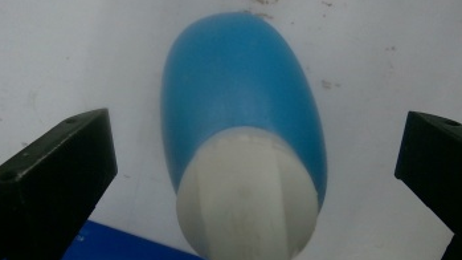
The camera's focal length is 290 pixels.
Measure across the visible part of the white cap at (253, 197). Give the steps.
Real size ≈ 3.2 cm
Endpoints: (178, 197), (317, 197)
Apparent size = 317 - 178 = 139 px
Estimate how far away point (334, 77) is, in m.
0.242
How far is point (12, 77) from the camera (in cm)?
25.9
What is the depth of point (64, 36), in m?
0.249
